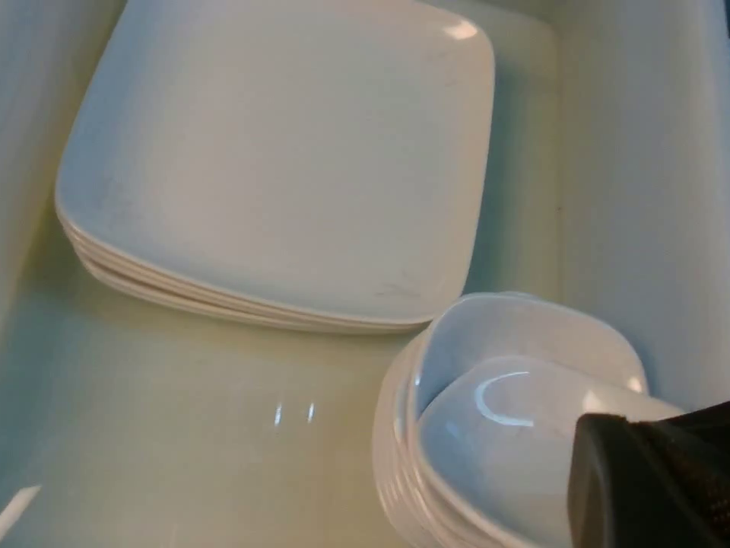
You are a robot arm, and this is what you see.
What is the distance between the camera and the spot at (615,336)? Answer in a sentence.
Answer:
The distance from the camera to the spot at (615,336) is 34.7 cm.
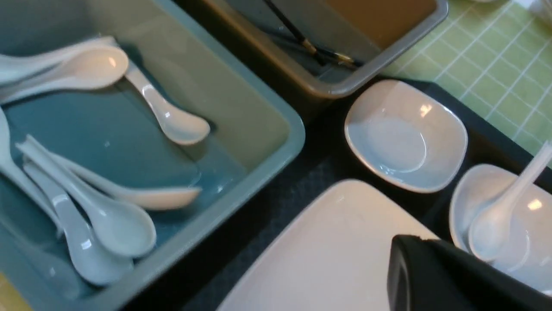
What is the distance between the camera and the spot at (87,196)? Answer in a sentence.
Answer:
The distance from the camera to the spot at (87,196) is 31.7 cm.
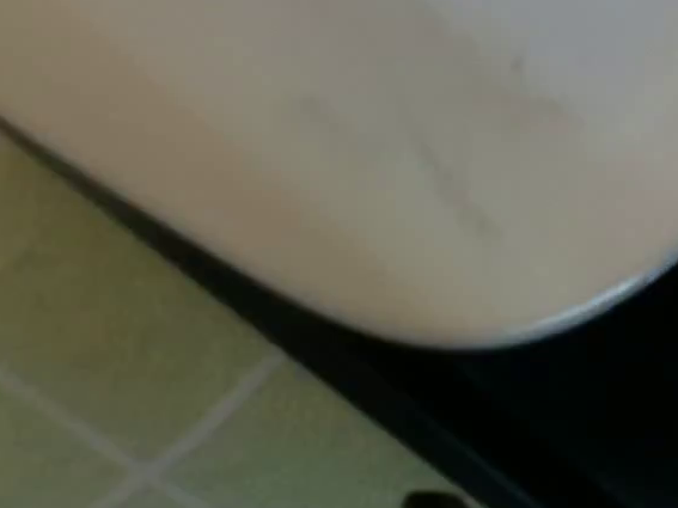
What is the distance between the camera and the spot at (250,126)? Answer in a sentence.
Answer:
The distance from the camera to the spot at (250,126) is 12.6 cm.
